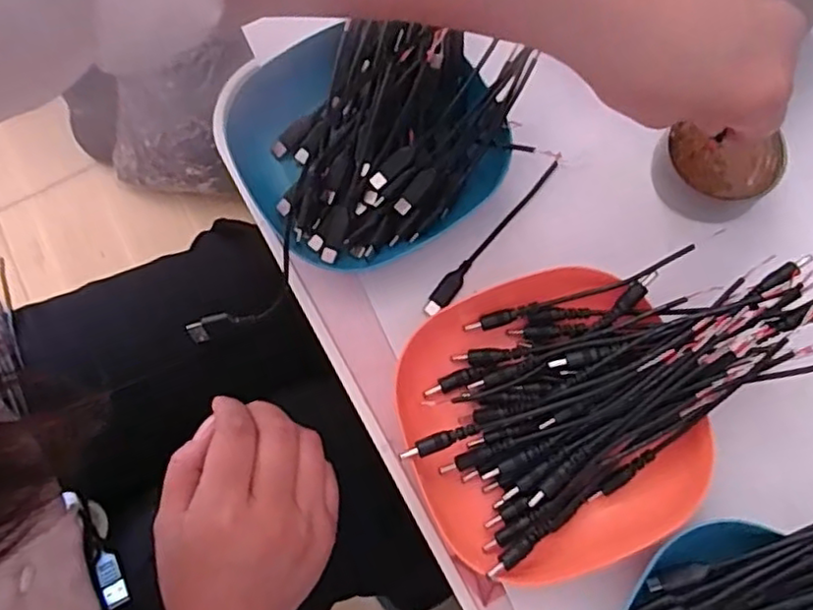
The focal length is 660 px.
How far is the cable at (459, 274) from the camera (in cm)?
36.9
